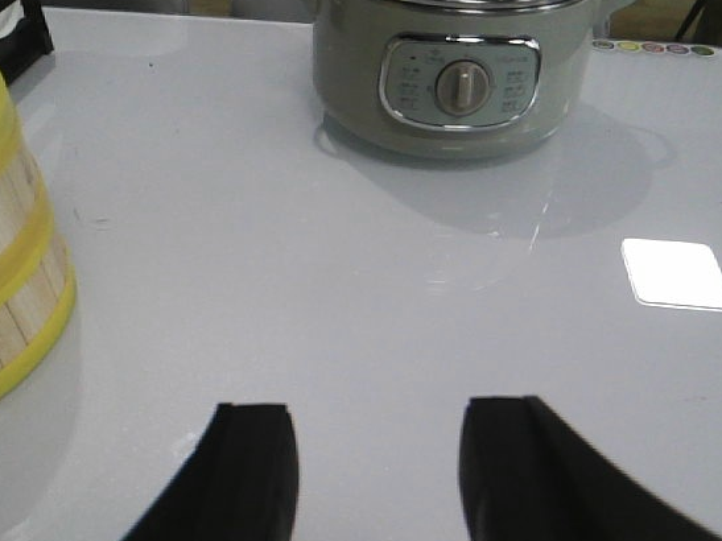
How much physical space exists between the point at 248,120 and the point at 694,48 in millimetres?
537

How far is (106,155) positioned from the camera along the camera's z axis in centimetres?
57.3

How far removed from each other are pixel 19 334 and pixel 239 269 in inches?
5.71

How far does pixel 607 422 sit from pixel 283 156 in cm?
35.0

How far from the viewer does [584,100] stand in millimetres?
670

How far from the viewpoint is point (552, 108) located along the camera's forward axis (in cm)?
54.3

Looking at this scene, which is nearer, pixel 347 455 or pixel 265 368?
pixel 347 455

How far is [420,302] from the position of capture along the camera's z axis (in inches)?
17.36

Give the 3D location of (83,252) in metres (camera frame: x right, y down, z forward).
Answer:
(-0.201, -0.013, 0.477)

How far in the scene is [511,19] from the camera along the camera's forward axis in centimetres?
47.4

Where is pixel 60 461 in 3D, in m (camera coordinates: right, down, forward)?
(-0.161, 0.102, 0.352)

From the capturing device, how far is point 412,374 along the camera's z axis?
1.296 feet

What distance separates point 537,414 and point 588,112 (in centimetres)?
60.8

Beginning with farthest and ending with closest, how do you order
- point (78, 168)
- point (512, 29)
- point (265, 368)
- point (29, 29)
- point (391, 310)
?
1. point (29, 29)
2. point (78, 168)
3. point (512, 29)
4. point (391, 310)
5. point (265, 368)

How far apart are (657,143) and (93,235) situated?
503mm

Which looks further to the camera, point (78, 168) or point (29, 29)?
point (29, 29)

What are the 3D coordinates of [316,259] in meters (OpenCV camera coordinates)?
(-0.033, -0.008, 0.475)

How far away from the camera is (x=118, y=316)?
0.431 m

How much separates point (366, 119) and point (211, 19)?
0.367 m

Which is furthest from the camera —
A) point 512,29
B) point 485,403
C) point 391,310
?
point 512,29

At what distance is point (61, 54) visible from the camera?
0.716 meters

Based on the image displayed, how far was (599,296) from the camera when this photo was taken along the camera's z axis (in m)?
0.452

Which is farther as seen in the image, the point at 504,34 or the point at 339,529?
the point at 504,34
